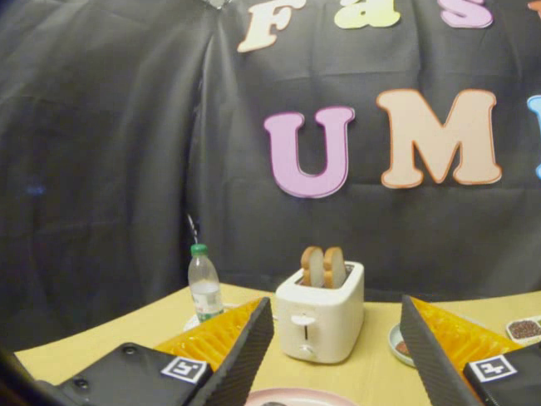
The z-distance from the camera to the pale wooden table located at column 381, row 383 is 319mm.
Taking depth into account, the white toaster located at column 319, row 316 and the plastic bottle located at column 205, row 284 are 241mm apart.
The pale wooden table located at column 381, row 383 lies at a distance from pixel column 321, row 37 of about 1105mm.
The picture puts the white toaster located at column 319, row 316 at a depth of 388mm.
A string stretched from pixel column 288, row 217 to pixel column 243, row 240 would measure 197mm.
